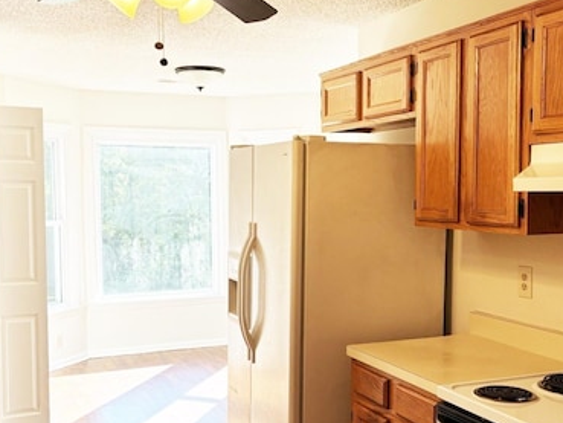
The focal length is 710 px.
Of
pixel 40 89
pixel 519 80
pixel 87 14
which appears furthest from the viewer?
pixel 40 89

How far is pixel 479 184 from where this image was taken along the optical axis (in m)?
2.65

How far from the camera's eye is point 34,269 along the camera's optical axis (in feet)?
13.6

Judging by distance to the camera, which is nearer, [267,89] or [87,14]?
[87,14]

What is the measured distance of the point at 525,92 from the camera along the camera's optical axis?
2.44m

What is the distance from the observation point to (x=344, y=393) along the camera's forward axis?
3038 millimetres

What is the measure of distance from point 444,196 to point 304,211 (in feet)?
1.89

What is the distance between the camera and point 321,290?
9.81ft

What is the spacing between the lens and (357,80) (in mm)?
3449

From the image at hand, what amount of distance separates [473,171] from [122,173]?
4502 millimetres

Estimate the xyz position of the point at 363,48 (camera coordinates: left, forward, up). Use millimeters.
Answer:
(-444, 3854, 875)

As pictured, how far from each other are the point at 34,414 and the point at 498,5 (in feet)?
11.0

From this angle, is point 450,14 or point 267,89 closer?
point 450,14

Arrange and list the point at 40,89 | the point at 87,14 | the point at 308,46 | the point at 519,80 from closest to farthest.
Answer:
the point at 519,80 < the point at 87,14 < the point at 308,46 < the point at 40,89

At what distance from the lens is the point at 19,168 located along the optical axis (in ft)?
13.4

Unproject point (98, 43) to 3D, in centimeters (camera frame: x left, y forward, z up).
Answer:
(110, 435, 101)

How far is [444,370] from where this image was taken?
250 centimetres

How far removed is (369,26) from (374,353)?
1.83m

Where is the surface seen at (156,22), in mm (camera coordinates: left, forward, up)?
(657, 3811, 993)

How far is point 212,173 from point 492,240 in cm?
421

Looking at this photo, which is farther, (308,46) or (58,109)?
(58,109)

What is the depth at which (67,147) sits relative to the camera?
6.22 metres

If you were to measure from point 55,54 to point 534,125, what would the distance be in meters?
3.33
